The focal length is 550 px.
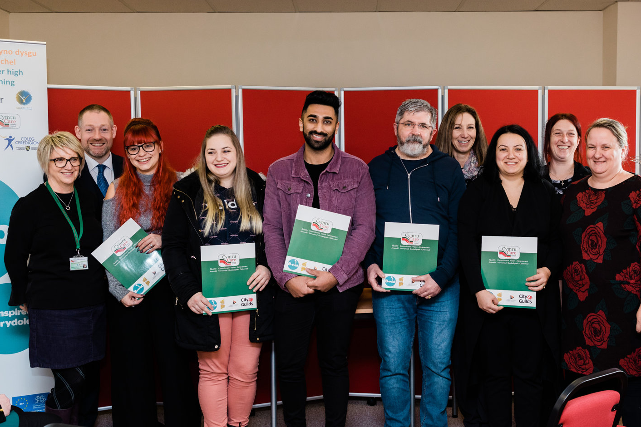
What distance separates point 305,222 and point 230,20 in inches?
155

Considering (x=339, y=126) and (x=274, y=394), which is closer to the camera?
(x=274, y=394)

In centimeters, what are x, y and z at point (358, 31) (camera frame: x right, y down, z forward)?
(41, -197, 590)

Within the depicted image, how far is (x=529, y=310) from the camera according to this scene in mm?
2753

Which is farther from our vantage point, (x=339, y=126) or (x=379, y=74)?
(x=379, y=74)

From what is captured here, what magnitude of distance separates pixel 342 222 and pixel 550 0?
4.16 metres

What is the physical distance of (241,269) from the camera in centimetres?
277

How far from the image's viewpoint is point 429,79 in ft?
19.3

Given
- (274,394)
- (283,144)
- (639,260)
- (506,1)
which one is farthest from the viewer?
(506,1)

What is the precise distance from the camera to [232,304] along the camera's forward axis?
2770 millimetres

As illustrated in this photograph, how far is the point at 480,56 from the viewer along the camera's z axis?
5.90 metres

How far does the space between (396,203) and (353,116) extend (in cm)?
144

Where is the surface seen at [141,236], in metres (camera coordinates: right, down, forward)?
(-0.95, 0.12, 2.93)

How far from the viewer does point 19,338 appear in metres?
3.46

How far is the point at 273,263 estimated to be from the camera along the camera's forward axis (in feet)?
9.12

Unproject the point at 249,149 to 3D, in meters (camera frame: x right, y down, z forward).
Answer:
(-0.51, -0.46, 3.94)

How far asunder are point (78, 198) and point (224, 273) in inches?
39.6

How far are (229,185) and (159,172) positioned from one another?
1.59 feet

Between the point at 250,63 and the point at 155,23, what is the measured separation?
43.3 inches

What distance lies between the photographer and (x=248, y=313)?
2.86 m

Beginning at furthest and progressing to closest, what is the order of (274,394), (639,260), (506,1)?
1. (506,1)
2. (274,394)
3. (639,260)

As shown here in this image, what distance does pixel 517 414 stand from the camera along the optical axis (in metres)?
2.82
